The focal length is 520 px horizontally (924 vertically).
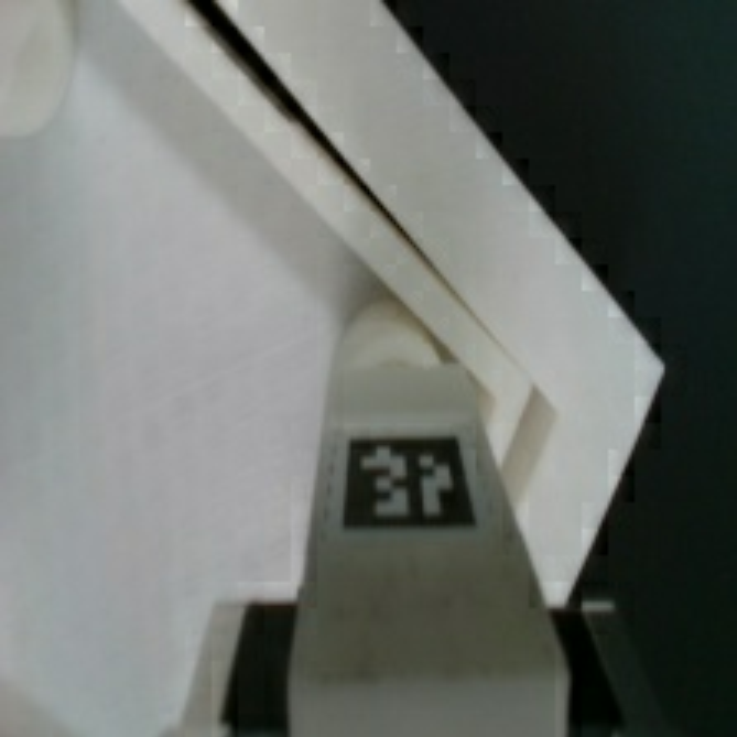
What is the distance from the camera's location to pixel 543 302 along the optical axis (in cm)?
12.4

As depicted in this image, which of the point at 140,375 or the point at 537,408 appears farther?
the point at 140,375

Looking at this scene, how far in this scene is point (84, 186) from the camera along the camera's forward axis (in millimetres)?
143

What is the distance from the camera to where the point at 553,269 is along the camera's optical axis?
0.404 feet

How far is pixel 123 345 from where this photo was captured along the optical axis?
150 mm

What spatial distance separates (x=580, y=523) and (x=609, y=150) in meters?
0.061

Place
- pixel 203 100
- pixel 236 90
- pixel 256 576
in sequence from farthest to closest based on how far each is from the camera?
1. pixel 256 576
2. pixel 203 100
3. pixel 236 90

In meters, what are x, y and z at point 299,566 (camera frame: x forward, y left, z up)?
(0.161, 0.021, -0.034)

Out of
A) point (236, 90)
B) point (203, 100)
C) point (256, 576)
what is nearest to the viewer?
point (236, 90)

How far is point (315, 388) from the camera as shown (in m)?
0.153

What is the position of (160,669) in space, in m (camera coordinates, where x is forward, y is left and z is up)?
(0.164, 0.065, -0.053)

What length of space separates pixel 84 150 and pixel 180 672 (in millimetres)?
91

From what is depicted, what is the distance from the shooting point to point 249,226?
146mm

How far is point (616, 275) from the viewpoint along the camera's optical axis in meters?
0.153

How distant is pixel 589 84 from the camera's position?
14.5cm

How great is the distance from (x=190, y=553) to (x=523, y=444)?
99mm

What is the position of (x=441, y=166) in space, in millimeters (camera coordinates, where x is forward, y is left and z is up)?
(119, -17, 26)

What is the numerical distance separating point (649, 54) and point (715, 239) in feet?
0.124

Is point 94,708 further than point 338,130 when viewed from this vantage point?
Yes

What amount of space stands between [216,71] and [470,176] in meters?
0.058

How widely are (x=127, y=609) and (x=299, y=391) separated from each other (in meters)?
0.066

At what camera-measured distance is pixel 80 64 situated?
139 millimetres

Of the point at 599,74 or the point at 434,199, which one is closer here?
the point at 434,199
